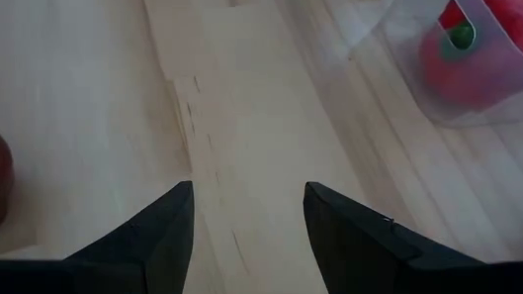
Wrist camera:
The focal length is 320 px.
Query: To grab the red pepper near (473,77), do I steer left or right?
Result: Right.
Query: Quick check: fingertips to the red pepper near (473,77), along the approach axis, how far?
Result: ~130 millimetres.
